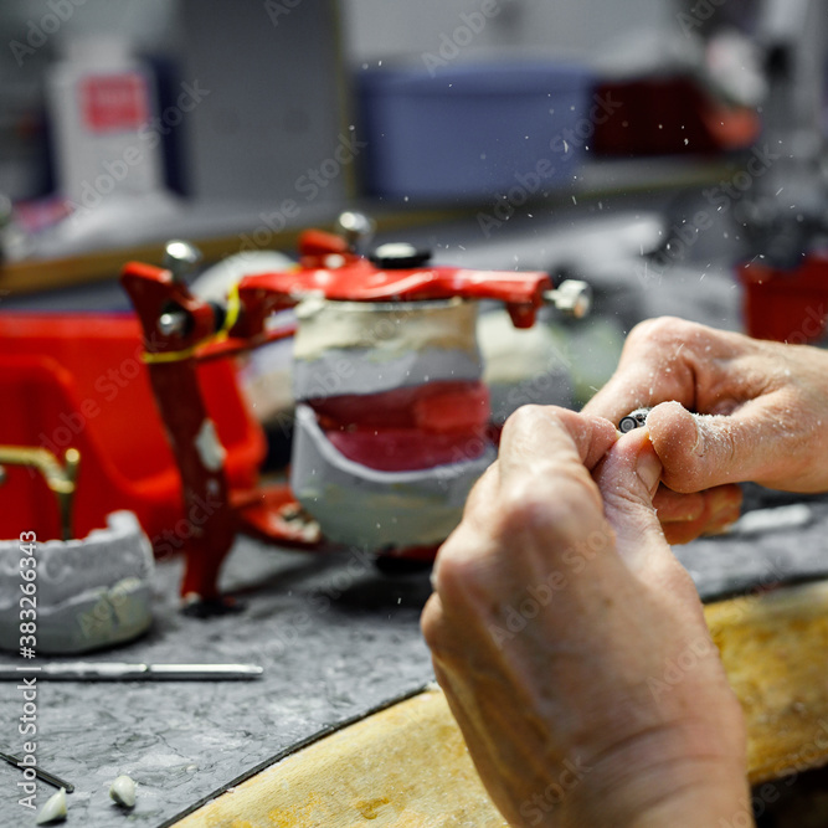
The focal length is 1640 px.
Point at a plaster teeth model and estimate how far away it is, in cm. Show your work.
Position in the image: (387, 418)
Endpoints: (382, 550), (390, 304)
Size in the image = sqrt((390 - 382)^2 + (550 - 304)^2) = 246 px
True size ≈ 8.3 cm
Distance from the camera = focal length * true size / size in the image = 1640 * 8.3 / 246 = 55.3 cm
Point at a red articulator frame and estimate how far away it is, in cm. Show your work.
Position in the image: (251, 334)
Endpoints: (173, 453), (452, 267)
Size in the image = sqrt((452 - 173)^2 + (453 - 267)^2) = 335 px
True size ≈ 11.7 cm
Distance from the camera = focal length * true size / size in the image = 1640 * 11.7 / 335 = 57.3 cm
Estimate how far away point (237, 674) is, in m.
0.523
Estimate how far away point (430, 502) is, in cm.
55.5
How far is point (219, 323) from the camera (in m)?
0.569
